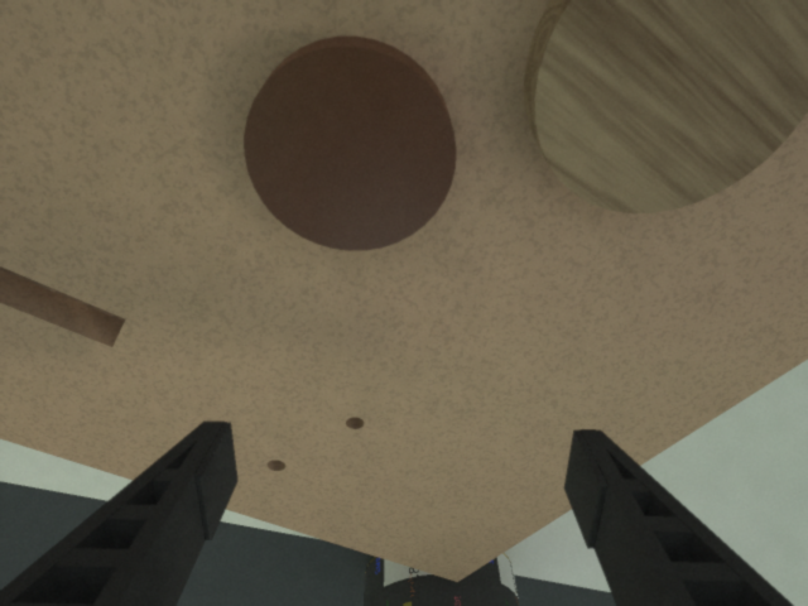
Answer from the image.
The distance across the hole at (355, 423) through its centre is 0.5 centimeters.
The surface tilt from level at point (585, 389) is 0 degrees.
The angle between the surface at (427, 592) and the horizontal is 90 degrees.
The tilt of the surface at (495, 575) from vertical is 0 degrees.
